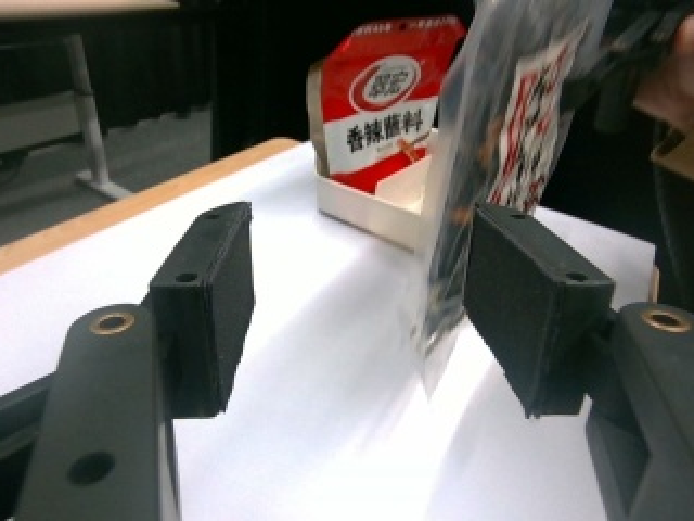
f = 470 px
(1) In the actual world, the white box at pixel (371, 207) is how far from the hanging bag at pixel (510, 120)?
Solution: 0.298 m
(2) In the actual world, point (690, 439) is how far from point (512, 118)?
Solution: 0.188 m
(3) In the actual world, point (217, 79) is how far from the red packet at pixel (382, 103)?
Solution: 1.189 m
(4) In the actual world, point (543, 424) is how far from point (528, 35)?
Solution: 0.268 m
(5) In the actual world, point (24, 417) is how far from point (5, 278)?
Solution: 0.430 m
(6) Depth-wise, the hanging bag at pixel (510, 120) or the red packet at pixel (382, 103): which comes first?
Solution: The hanging bag
